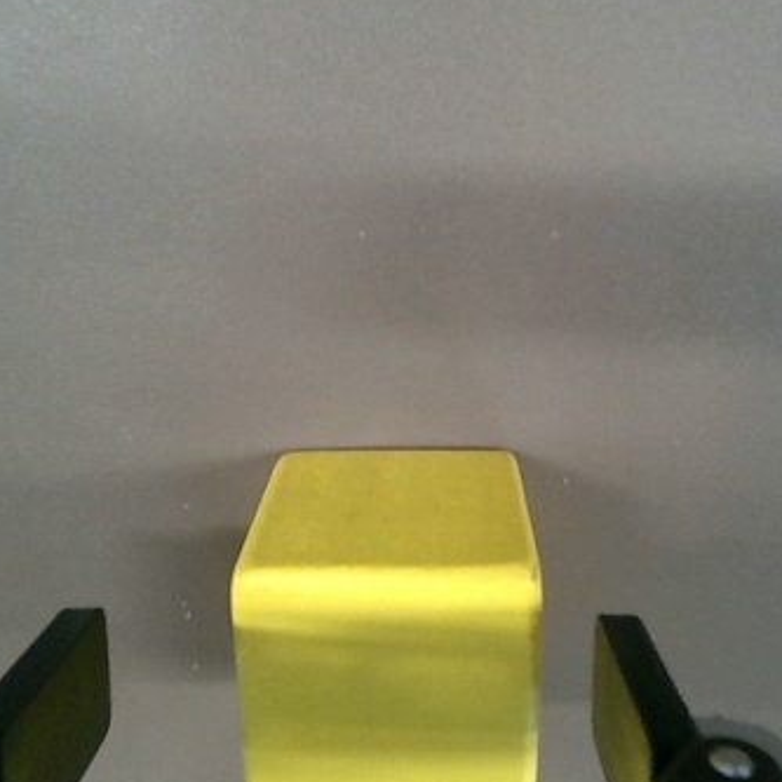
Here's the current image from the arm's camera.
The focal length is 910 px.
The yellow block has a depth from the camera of 14.5 centimetres.
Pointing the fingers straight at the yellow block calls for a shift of 0.5 centimetres to the right and 1.8 centimetres up.
